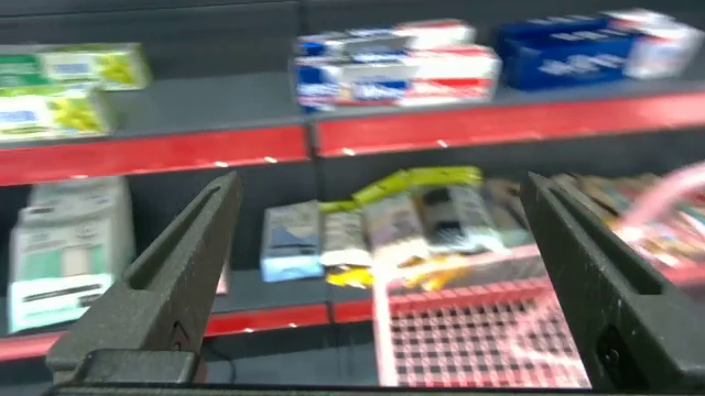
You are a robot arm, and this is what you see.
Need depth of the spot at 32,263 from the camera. Looks like 69.9 cm.
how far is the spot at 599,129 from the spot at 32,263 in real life roughly 98.2 cm
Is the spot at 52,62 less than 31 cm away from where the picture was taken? no
